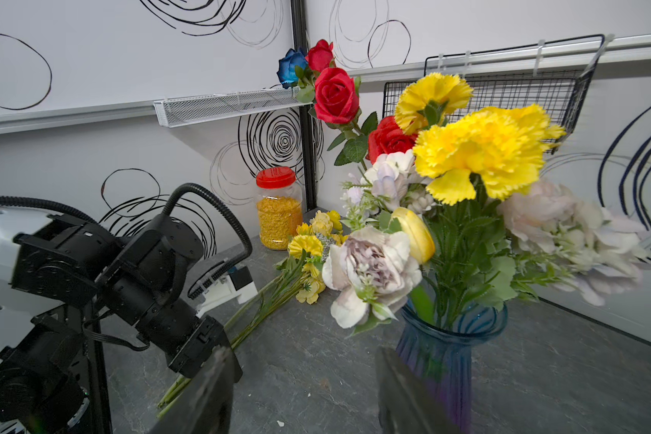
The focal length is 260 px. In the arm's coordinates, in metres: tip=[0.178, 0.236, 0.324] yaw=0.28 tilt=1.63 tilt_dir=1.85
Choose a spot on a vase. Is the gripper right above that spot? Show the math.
Vase: pixel (433, 349)
Spot straight below the gripper: below the image
Offset right in the image ≈ 0.113 m
Offset up in the image ≈ 0.108 m
Image right, in the arm's axes = (cos(yaw), sin(yaw)) = (cos(0.28), sin(0.28)) = (0.961, 0.276)
Image up, in the arm's axes = (-sin(yaw), cos(yaw)) = (-0.276, 0.961)
Move = offset right × image right + offset up × image up = 0.113 × (0.961, 0.276) + 0.108 × (-0.276, 0.961) = (0.079, 0.135) m
New position = tip + move = (0.178, 0.236) + (0.079, 0.135) = (0.257, 0.371) m
Length of the move = √(0.079² + 0.135²) = 0.156 m
Lined up (within 0.02 m)? 0.156 ≥ 0.02, so no
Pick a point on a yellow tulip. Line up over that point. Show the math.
Yellow tulip: pixel (415, 229)
Spot straight below the gripper: below the image
Offset right in the image ≈ 0.086 m
Offset up in the image ≈ 0.116 m
Image right, in the arm's axes = (cos(yaw), sin(yaw)) = (cos(0.28), sin(0.28)) = (0.961, 0.276)
Image up, in the arm's axes = (-sin(yaw), cos(yaw)) = (-0.276, 0.961)
Move = offset right × image right + offset up × image up = 0.086 × (0.961, 0.276) + 0.116 × (-0.276, 0.961) = (0.051, 0.135) m
New position = tip + move = (0.178, 0.236) + (0.051, 0.135) = (0.229, 0.371) m
Length of the move = √(0.051² + 0.135²) = 0.144 m
Lined up before the move (within 0.02 m)? 0.144 ≥ 0.02, so no
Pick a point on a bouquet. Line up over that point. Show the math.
Bouquet: pixel (467, 230)
Spot straight below the gripper: below the image
Offset right in the image ≈ 0.130 m
Offset up in the image ≈ 0.121 m
Image right, in the arm's axes = (cos(yaw), sin(yaw)) = (cos(0.28), sin(0.28)) = (0.961, 0.276)
Image up, in the arm's axes = (-sin(yaw), cos(yaw)) = (-0.276, 0.961)
Move = offset right × image right + offset up × image up = 0.130 × (0.961, 0.276) + 0.121 × (-0.276, 0.961) = (0.092, 0.152) m
New position = tip + move = (0.178, 0.236) + (0.092, 0.152) = (0.270, 0.388) m
Length of the move = √(0.092² + 0.152²) = 0.178 m
Lined up before the move (within 0.02 m)? 0.178 ≥ 0.02, so no
